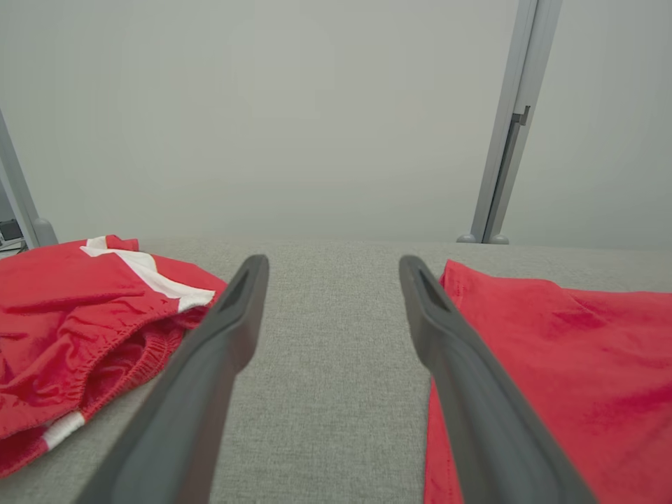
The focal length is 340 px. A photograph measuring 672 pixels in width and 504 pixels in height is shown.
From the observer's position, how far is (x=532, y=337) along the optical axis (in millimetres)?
252

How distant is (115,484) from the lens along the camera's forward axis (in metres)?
0.051

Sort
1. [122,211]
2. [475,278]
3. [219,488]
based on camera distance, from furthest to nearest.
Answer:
1. [122,211]
2. [475,278]
3. [219,488]

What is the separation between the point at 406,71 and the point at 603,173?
17.37 inches

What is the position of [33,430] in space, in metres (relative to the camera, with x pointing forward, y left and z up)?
(0.186, 0.167, -0.099)

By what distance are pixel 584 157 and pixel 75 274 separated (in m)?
0.810

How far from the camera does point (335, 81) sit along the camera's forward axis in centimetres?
60.5

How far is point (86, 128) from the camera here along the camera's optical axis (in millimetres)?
680

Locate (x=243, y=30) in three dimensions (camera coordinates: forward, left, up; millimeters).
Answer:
(576, 160, 383)

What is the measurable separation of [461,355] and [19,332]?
0.960 feet

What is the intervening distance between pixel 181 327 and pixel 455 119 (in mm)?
579

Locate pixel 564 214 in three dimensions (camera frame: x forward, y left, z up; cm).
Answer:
(69.8, -48.1, 7.9)

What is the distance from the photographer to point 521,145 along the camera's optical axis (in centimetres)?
63.8

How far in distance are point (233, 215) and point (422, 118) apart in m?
0.441

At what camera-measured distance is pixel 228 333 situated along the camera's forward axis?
77 mm

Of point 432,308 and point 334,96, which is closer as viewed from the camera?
point 432,308

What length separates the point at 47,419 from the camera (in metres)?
0.185

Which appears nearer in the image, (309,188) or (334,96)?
(334,96)

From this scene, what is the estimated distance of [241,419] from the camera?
216 mm

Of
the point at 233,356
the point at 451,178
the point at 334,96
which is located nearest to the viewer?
the point at 233,356

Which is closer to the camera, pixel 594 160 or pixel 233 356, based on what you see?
pixel 233 356

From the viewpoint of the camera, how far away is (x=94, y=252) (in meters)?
0.356

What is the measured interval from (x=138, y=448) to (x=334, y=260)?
343mm
